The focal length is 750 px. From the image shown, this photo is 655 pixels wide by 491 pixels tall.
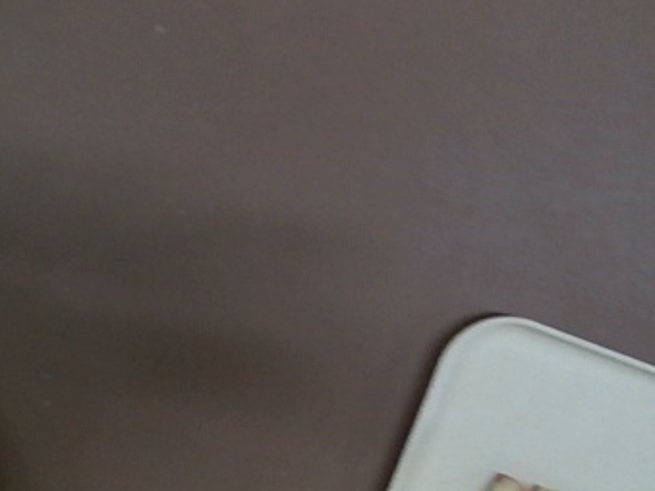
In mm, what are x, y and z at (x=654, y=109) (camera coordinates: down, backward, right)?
(-63, -359, 152)

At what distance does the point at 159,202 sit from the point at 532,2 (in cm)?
20.1

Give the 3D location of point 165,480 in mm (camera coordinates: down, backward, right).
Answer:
(120, -377, -83)

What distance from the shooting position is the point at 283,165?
1.199ft

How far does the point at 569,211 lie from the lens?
36.3 cm

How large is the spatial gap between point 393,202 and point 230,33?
0.113m

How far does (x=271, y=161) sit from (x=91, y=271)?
106 millimetres

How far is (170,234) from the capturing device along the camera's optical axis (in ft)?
1.211

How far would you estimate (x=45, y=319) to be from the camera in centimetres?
37.3

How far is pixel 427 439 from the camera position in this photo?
0.368 metres

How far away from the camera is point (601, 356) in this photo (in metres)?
0.363

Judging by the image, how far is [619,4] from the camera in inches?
14.05

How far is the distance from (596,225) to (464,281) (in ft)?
0.220

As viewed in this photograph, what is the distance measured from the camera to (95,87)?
36.6cm

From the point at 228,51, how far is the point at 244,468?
20.7 cm

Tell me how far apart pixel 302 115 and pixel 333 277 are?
0.080 metres

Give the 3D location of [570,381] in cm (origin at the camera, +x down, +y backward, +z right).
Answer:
(6.6, -36.5, 11.7)

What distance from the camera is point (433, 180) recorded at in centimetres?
36.4
